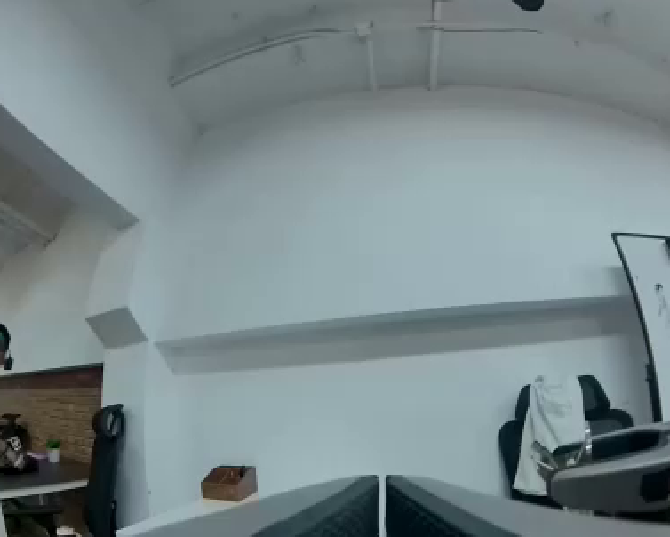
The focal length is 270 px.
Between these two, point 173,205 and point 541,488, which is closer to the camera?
point 541,488

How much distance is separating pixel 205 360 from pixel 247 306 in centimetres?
43.8

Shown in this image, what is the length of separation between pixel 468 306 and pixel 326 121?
1.381m

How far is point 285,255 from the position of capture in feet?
4.082

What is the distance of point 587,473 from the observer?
0.090m

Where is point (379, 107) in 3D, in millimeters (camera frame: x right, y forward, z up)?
(244, 1610, 1007)

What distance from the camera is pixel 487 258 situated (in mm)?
1003

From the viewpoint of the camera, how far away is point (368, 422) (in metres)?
0.972

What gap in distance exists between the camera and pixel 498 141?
1285 millimetres

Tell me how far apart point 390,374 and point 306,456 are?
1.689ft

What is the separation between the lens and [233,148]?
176.6 centimetres

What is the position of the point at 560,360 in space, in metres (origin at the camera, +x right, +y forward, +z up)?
(0.990, 0.881, -0.354)

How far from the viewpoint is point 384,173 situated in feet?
4.362

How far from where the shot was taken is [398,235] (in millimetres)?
1146

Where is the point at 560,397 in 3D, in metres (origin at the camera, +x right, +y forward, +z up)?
(0.800, 0.670, -0.418)

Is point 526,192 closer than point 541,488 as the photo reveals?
No

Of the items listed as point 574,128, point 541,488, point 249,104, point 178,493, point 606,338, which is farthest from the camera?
point 249,104

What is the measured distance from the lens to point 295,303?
112.0cm

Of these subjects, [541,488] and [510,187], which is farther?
[510,187]

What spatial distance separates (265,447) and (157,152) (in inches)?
71.55

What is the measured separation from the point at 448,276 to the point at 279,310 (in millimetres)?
706

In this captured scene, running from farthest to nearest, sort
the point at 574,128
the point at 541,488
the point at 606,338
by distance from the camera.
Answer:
the point at 574,128 > the point at 606,338 > the point at 541,488

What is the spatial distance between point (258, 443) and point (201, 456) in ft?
1.134
